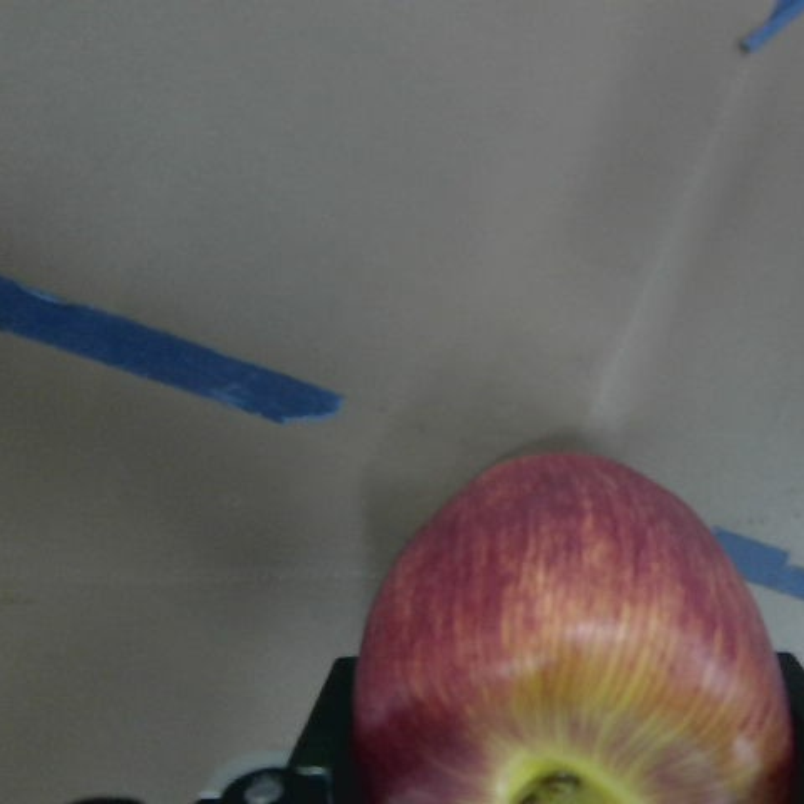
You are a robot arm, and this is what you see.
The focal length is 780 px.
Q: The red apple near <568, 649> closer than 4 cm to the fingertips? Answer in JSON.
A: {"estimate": false}
